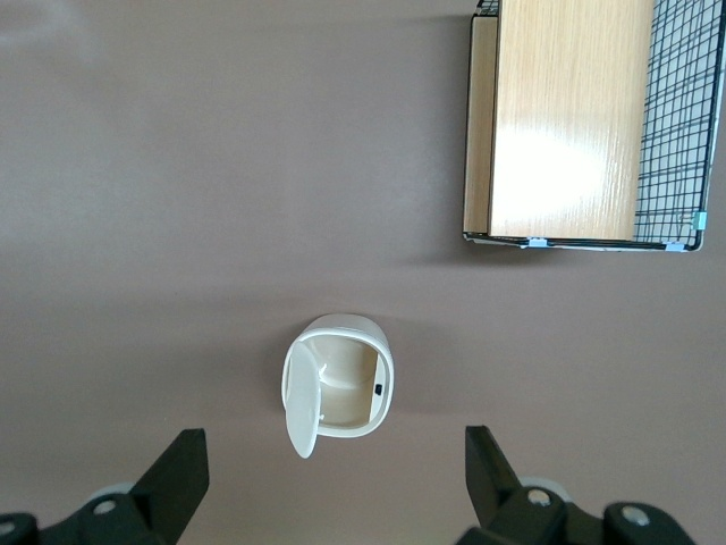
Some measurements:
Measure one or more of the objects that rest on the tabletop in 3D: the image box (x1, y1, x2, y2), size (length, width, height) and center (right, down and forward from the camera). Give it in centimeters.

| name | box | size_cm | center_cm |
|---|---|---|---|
| white plastic container | [281, 315, 394, 459] | [13.1, 12.9, 21.8] | [-2.9, 12.9, 54.8] |

